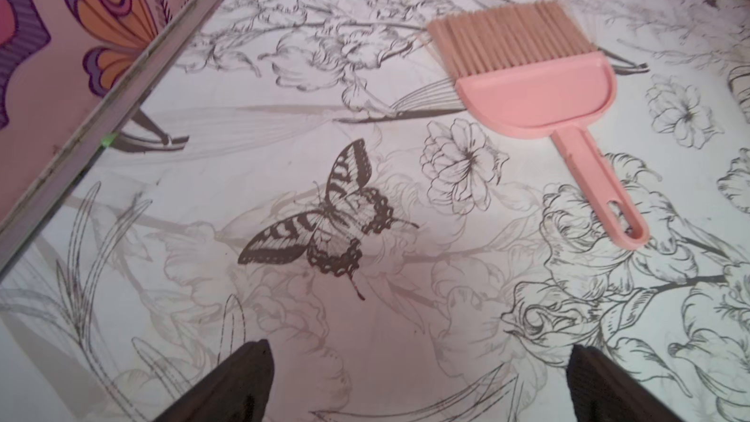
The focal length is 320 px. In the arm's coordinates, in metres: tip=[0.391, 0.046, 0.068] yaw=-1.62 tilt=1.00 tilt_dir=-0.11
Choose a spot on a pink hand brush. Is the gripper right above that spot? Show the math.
Pink hand brush: pixel (536, 81)
Going straight down, the gripper lands at: (409, 369)
Gap right in the image ≈ 0.089 m
Gap up in the image ≈ 0.170 m
Image right, in the arm's axes = (cos(yaw), sin(yaw)) = (cos(-1.62), sin(-1.62)) = (-0.049, -0.999)
Image up, in the arm's axes = (-sin(yaw), cos(yaw)) = (0.999, -0.049)
Move = gap right × image right + gap up × image up = 0.089 × (-0.049, -0.999) + 0.170 × (0.999, -0.049) = (0.165, -0.097) m
Target = tip + move = (0.391, 0.046) + (0.165, -0.097) = (0.556, -0.051) m
Length of the move = √(0.165² + (-0.097)²) = 0.191 m
Lined up (within 0.02 m)? 0.191 ≥ 0.02, so no
